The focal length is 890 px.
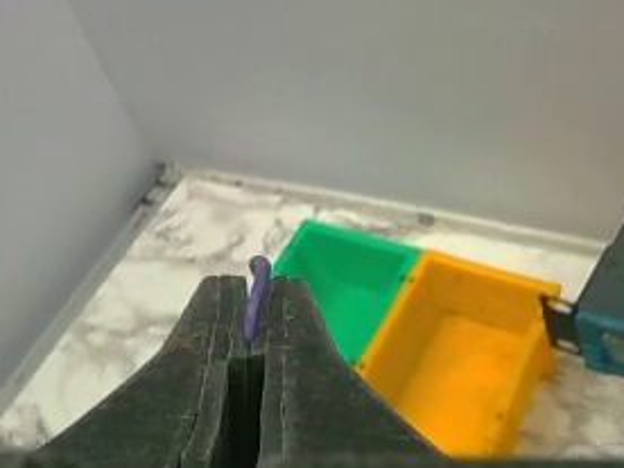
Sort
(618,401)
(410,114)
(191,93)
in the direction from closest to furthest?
(618,401), (410,114), (191,93)

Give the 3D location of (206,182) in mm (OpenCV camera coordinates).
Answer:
(-120, -60, 1012)

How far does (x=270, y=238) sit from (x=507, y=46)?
342 mm

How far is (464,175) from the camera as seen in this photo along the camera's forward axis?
83.8 cm

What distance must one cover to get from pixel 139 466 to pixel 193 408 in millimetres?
17

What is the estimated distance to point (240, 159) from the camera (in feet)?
3.268

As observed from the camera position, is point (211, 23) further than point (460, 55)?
Yes

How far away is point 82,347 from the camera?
896 mm

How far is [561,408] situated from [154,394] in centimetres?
66.8

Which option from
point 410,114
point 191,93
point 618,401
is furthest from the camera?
point 191,93

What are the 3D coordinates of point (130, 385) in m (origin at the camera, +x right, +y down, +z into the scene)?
(-0.020, 0.016, 0.096)

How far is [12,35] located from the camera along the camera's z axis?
865 millimetres

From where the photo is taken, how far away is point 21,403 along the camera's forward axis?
2.847 feet

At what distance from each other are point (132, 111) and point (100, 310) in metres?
0.245

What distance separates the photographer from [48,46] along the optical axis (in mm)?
907

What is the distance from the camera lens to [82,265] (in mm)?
1009

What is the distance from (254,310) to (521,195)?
73.0 cm

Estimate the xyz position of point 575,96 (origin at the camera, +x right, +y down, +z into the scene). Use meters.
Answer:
(0.208, -0.109, 0.700)

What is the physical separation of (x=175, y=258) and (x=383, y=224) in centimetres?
22.4

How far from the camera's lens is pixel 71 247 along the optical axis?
38.88 inches

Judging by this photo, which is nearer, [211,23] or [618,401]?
[618,401]

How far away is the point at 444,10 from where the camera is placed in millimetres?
694

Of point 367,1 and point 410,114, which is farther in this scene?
point 410,114
